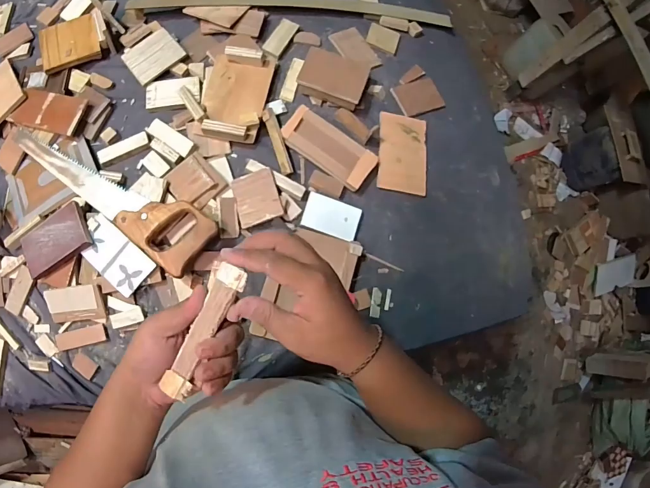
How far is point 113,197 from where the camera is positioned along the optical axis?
1.782 feet

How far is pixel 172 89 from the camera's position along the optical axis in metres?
0.601

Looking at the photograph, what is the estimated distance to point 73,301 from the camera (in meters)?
0.512

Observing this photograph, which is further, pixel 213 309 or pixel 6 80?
pixel 6 80

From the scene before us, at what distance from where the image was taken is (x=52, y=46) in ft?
1.751

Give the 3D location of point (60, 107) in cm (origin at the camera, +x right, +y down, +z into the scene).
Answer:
(-44.4, -24.9, 54.0)

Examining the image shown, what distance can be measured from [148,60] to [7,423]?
3.955 ft

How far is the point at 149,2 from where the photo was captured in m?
0.593

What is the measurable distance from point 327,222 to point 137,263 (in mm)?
304

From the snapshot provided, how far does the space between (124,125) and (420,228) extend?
1.776 feet

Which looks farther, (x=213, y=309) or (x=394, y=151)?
(x=394, y=151)

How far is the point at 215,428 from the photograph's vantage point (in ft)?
1.064

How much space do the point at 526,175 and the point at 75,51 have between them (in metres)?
1.715

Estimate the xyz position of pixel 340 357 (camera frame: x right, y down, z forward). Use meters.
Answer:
(0.016, 0.096, 0.328)

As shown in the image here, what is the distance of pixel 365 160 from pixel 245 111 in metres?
0.211

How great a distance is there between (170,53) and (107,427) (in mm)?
607

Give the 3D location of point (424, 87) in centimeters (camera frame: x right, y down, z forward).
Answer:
(20.7, -29.7, 70.2)

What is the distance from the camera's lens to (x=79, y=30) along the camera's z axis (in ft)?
1.829

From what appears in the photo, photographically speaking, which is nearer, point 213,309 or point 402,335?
point 213,309

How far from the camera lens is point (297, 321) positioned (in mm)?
311

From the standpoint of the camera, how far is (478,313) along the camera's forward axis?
26.30 inches
